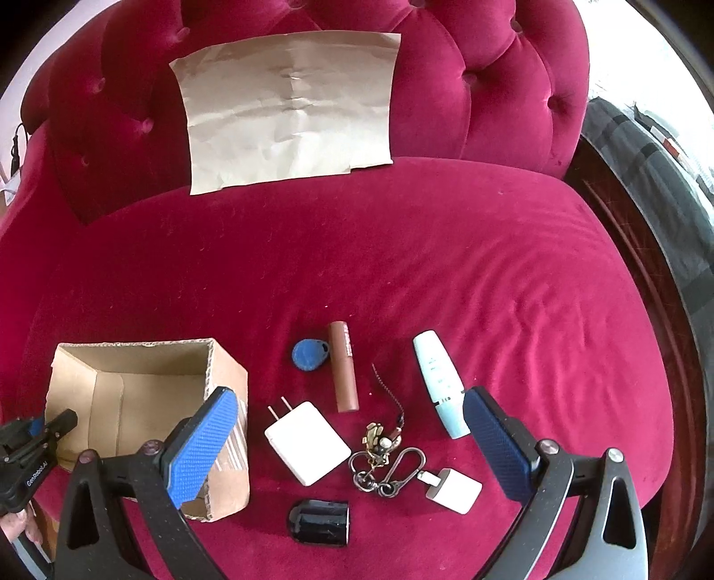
I need to know: is the point at (364,312) over 50 centimetres from the camera? (Y/N)
N.
I need to know: is the point at (156,236) over 10 centimetres from the camera? (Y/N)
Y.
I need to know: is the point at (331,308) over 40 centimetres from the camera? (Y/N)
N.
I need to know: is the point at (160,392) over 10 centimetres from the camera? (Y/N)
Y.
